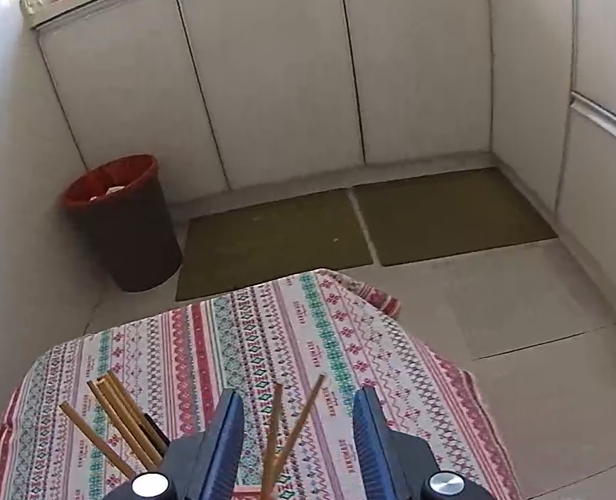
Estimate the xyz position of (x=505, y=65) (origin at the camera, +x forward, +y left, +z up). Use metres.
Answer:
(1.044, -0.538, 0.518)

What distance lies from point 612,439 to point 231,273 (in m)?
0.96

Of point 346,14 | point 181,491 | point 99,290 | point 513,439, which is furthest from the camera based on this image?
point 99,290

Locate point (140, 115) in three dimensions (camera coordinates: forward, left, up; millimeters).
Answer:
(1120, 460, 383)

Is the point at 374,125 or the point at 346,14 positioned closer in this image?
the point at 346,14

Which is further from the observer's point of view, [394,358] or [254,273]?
[254,273]

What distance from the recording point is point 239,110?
115.3cm

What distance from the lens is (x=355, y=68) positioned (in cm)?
111.0

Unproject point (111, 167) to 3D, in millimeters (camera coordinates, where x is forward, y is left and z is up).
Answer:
(1127, 545, 240)

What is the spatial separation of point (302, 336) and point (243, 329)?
0.266 feet

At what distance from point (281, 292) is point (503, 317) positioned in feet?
1.71

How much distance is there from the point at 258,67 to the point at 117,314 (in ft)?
2.45

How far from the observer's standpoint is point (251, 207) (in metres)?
1.37

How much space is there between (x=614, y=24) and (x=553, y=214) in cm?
53.1

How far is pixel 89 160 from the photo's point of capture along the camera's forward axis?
117.5 centimetres

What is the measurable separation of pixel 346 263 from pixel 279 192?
37.3 cm

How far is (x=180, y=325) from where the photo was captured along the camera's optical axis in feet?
1.94

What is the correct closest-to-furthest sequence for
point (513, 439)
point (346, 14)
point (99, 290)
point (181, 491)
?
point (181, 491) → point (513, 439) → point (346, 14) → point (99, 290)

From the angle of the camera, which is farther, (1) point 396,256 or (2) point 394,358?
(1) point 396,256

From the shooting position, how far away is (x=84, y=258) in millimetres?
1100

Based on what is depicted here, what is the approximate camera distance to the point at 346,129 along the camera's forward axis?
4.000 ft

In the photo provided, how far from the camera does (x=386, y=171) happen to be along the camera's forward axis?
132.4cm

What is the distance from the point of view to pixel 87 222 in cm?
98.6
